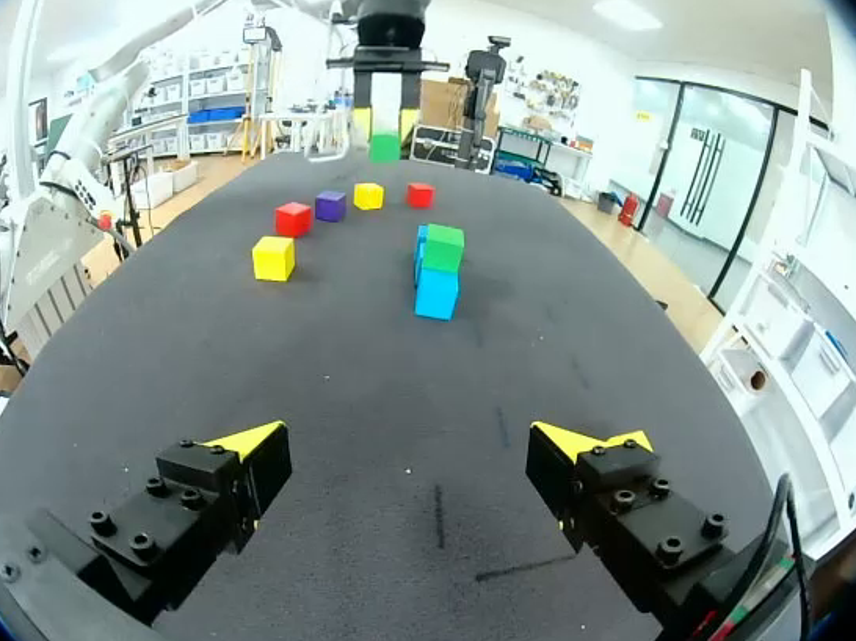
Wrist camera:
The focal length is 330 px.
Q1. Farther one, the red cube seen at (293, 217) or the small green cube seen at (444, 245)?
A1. The red cube

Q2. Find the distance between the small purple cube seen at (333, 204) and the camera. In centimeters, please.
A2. 38.0 centimeters

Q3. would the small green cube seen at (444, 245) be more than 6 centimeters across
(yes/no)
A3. No

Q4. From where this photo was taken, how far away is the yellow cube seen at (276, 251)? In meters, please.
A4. 0.260 meters

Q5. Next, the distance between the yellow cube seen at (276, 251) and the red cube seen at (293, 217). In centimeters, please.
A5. 8.8 centimeters

